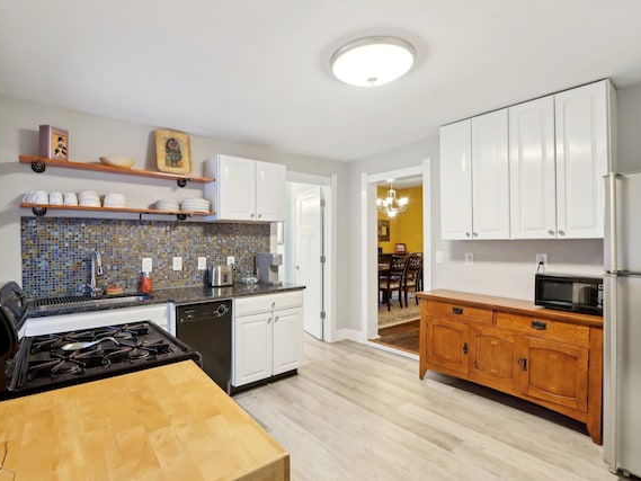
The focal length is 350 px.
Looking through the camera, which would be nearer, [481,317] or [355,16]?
[355,16]

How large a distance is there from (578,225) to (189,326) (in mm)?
2921

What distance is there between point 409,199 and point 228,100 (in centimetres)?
654

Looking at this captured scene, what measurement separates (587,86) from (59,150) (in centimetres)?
379

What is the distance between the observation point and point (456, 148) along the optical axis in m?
3.13

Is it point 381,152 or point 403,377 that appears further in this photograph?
point 381,152

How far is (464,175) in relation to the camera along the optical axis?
121 inches

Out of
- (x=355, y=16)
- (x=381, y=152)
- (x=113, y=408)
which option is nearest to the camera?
(x=113, y=408)

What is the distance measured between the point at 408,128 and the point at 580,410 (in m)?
2.58

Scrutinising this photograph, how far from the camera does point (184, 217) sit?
321 cm

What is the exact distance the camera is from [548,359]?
2.48 m

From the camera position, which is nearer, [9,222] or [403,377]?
[9,222]

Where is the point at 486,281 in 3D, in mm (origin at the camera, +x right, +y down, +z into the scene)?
(1527, 375, 3237)

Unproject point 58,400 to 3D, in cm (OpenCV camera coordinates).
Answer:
(-67, 41, 86)

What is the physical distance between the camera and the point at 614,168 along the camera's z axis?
2.50 metres

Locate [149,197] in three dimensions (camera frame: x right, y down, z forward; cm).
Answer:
(-155, -39, 307)

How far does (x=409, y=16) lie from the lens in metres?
1.67

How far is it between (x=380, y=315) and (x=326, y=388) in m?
2.82

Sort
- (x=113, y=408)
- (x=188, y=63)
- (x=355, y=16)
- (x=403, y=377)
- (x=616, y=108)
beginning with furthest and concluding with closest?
(x=403, y=377) → (x=616, y=108) → (x=188, y=63) → (x=355, y=16) → (x=113, y=408)

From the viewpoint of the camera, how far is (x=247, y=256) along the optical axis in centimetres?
370

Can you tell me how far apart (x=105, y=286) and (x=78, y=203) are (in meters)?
0.70

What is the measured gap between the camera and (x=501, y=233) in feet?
9.39

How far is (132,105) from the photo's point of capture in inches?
104
